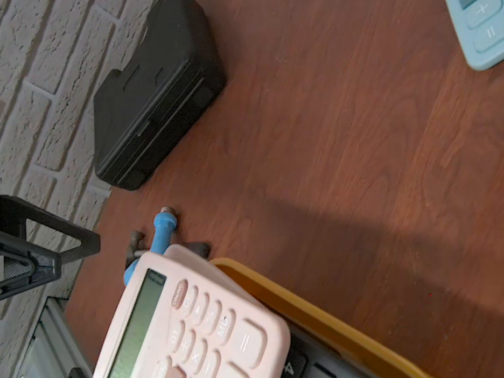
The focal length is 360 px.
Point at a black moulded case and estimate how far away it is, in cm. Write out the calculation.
Position in the image: (155, 98)
Edge pixels: (100, 178), (206, 19)
Size in pixels = √((206 − 100)² + (178 − 19)²) = 191 px
True size ≈ 25.4 cm
Distance from the camera = focal length × true size / size in pixels = 360 × 25.4 / 191 = 47.9 cm
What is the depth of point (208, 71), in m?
0.452
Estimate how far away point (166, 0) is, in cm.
50.8
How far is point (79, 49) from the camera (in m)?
0.612
